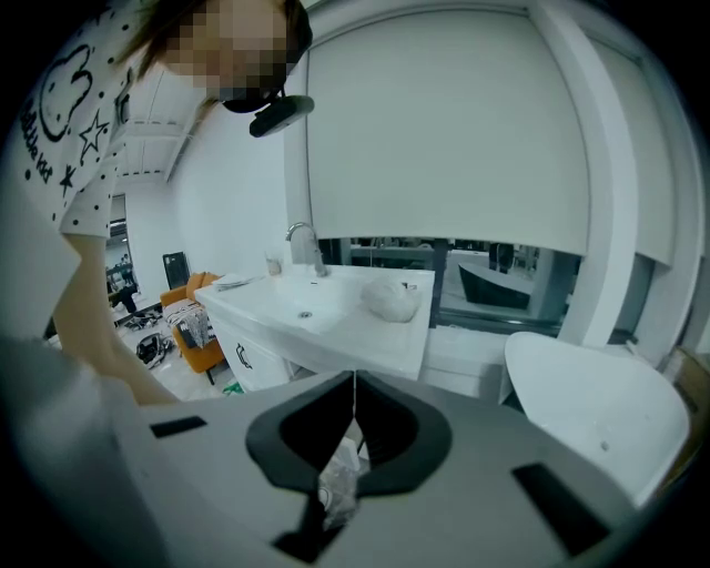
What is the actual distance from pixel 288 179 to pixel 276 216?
229mm

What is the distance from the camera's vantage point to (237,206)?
3.336ft

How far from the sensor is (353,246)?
1.550 m

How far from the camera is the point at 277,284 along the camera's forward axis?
0.836 m

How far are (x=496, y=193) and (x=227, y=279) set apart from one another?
4.371ft

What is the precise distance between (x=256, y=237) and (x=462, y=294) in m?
1.757

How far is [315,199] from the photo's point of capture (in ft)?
3.115

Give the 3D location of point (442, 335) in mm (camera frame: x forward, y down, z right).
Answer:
(862, 282, 469)

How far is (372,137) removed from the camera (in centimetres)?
69.2

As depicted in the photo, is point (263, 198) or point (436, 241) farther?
point (263, 198)

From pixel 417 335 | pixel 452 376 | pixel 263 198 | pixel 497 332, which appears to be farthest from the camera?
pixel 263 198

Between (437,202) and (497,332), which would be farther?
(497,332)

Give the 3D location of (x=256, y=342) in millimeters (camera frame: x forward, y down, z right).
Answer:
(496, 192, -342)

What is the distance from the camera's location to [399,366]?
0.783 ft

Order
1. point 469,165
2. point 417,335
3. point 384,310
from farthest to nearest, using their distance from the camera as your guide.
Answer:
point 469,165 → point 384,310 → point 417,335

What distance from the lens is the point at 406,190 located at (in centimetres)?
72.2

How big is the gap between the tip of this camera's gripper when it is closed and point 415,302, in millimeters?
345

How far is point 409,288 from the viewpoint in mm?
589

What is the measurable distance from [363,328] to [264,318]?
0.819 ft

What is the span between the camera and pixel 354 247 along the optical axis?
1546mm

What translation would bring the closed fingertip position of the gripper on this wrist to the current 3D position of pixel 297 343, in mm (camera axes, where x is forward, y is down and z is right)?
(221, 68, -120)

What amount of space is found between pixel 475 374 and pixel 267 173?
1574mm

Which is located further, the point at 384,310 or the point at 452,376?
the point at 452,376

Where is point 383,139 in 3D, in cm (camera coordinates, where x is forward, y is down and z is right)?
(67.5, -73.0, 12.4)

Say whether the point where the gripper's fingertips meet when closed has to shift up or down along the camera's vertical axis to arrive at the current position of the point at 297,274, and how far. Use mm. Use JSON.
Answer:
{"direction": "up", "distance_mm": 111}

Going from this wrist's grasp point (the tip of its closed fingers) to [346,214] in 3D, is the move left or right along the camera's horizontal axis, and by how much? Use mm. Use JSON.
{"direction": "left", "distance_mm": 59}

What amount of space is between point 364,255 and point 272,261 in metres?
0.848
